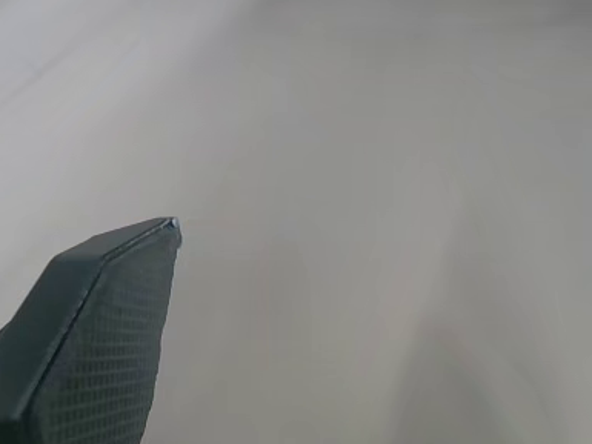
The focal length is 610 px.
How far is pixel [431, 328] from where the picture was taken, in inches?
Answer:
6.1in
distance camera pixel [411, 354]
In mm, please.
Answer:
151mm
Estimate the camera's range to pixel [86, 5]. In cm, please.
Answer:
34.6cm
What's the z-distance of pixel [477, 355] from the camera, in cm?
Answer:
14.8cm
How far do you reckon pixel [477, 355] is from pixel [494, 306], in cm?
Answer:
1.6cm
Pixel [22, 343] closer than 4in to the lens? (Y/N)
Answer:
Y
